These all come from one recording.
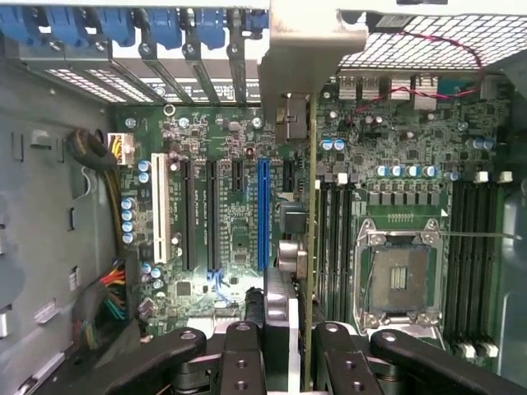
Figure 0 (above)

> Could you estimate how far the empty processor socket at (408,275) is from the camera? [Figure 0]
27.4 centimeters
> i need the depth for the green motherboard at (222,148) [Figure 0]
26.0 centimeters
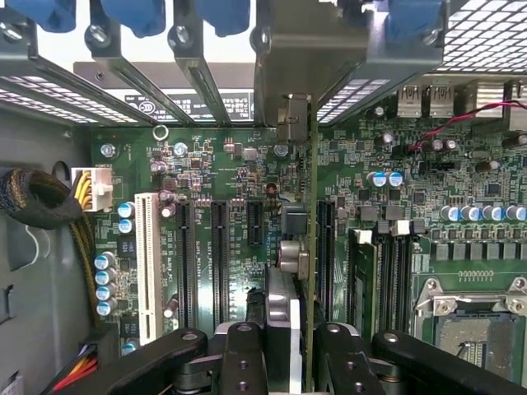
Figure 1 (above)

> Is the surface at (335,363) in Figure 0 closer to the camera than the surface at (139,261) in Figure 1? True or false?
True
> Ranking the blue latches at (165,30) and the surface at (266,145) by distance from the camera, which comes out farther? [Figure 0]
The surface at (266,145)
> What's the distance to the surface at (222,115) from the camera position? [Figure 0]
25.8 centimeters
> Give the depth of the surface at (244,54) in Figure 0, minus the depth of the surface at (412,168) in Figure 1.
-3.9 centimeters
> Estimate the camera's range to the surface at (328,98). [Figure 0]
25.5 centimeters
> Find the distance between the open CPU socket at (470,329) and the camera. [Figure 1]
19.8 centimeters
